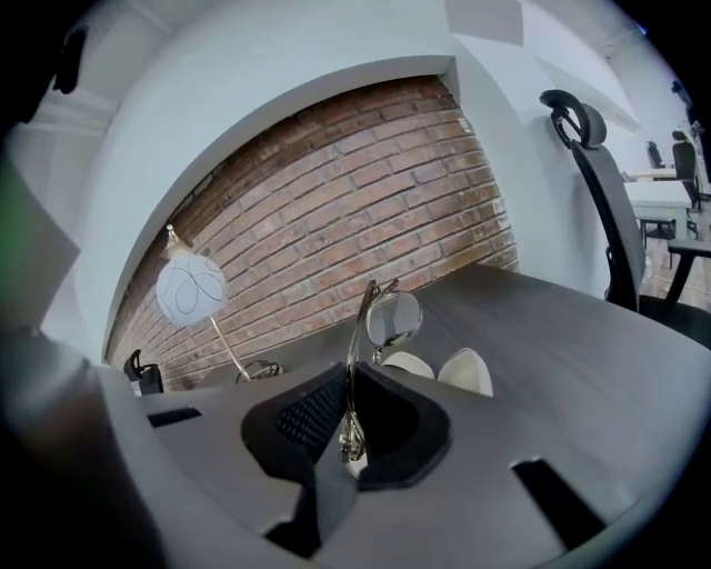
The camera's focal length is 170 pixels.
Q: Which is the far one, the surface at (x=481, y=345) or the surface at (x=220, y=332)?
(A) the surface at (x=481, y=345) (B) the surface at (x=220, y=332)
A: B
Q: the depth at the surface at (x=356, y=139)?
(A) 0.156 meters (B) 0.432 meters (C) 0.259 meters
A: B
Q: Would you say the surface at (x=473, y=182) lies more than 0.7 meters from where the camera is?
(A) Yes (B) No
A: B
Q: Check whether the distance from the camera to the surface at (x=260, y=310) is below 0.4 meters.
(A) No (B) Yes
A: A
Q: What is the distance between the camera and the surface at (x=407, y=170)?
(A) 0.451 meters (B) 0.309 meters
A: A
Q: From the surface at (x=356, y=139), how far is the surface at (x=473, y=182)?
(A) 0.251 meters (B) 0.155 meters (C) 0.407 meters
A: C
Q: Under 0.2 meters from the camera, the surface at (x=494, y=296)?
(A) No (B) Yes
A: A
